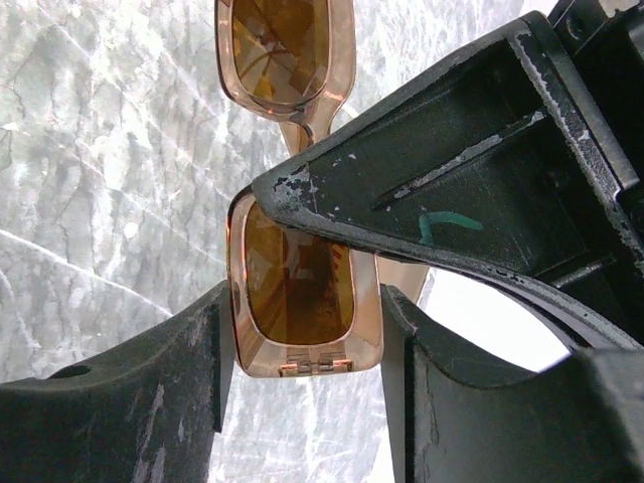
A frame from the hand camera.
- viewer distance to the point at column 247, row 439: 35.5 cm
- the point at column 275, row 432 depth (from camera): 38.7 cm
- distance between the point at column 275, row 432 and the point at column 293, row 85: 33.3 cm
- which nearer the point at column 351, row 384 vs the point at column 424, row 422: the point at column 424, row 422
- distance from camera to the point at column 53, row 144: 17.9 cm
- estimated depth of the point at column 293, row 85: 13.8 cm
